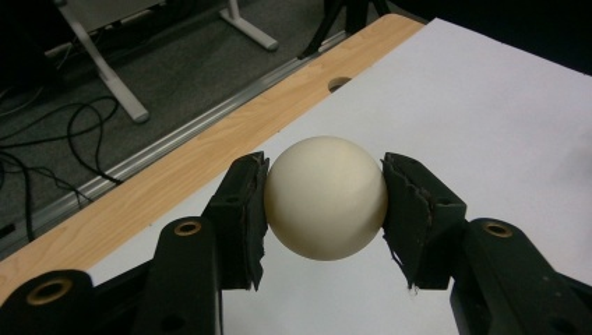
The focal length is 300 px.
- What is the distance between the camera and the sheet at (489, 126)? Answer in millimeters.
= 410
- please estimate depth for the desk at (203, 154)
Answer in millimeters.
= 432
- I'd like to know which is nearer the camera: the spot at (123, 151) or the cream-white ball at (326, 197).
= cream-white ball at (326, 197)
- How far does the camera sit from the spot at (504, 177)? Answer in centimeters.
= 36.2
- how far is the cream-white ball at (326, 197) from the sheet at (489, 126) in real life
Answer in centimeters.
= 41.6
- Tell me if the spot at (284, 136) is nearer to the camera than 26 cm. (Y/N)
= N.
